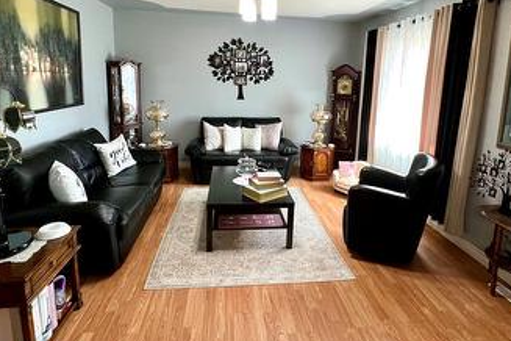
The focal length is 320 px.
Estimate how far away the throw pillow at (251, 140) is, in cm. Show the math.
Edge pixels: (258, 126), (258, 152)
Actual size: about 37.1 cm
Apparent size = 152 - 126 = 26 px
Distance from the camera = focal length * actual size / apparent size = 320 * 37.1 / 26 = 456.6 cm
